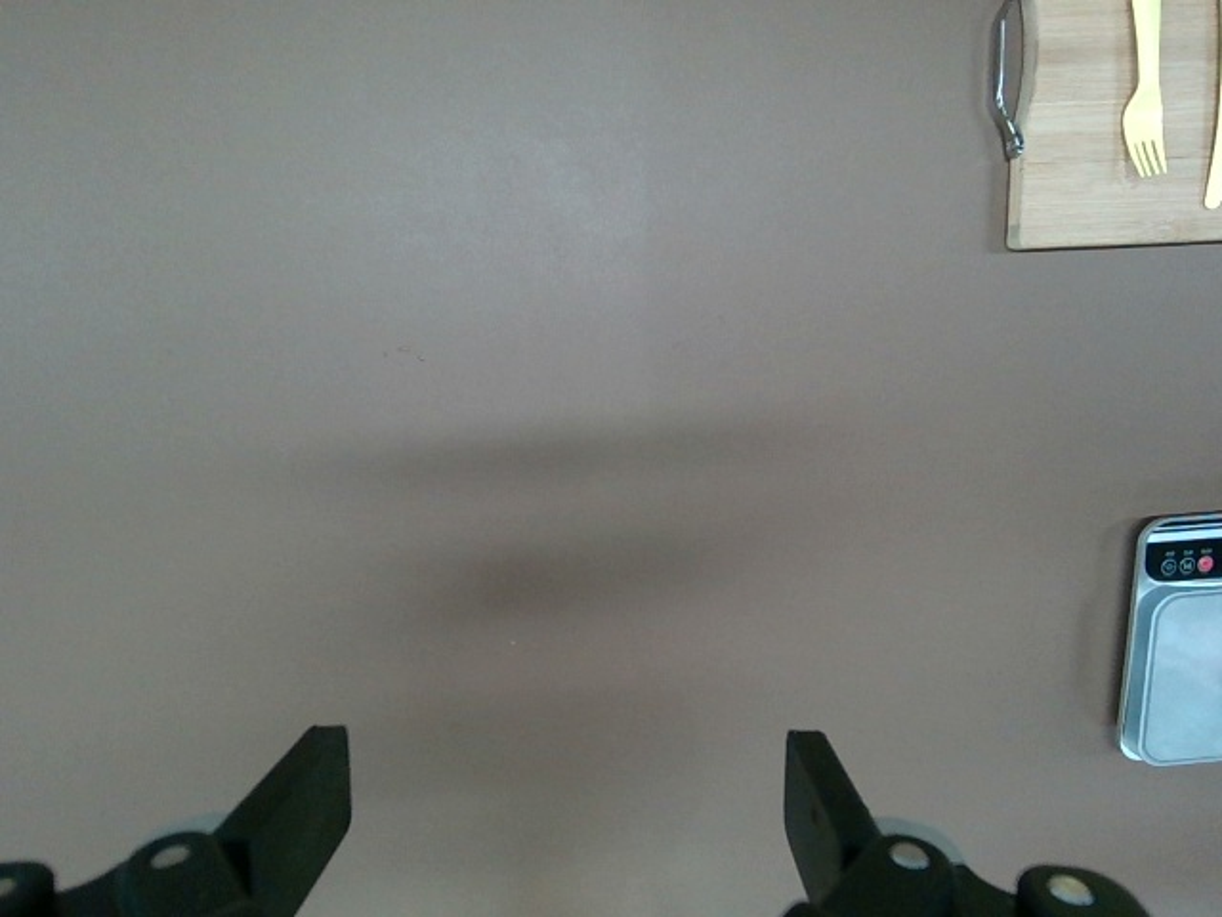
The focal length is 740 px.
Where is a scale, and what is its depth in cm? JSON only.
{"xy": [1173, 660], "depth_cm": 55.4}
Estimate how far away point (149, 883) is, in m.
0.098
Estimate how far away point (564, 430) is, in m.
0.514
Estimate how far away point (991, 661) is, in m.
0.580
